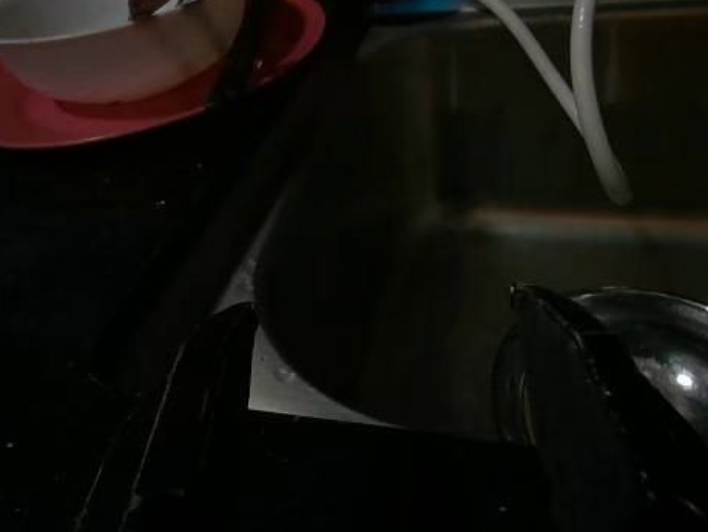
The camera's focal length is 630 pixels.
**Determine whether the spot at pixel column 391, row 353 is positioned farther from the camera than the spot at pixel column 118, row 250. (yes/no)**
Yes.

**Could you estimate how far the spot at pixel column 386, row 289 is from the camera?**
The distance between the lens and the spot at pixel column 386, row 289 is 17.2 in.

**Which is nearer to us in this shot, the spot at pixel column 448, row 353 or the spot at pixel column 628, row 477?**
Between the spot at pixel column 448, row 353 and the spot at pixel column 628, row 477, the lens is nearest to the spot at pixel column 628, row 477.

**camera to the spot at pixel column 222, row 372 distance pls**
Along the camera's viewing axis, the spot at pixel column 222, row 372 is 3.1 in out.

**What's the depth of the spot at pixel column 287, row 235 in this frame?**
The spot at pixel column 287, row 235 lies at roughly 11.1 in from the camera.

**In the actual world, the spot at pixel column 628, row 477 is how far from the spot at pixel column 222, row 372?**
The real-world distance between the spot at pixel column 628, row 477 and the spot at pixel column 222, row 372 is approximately 1.8 in.

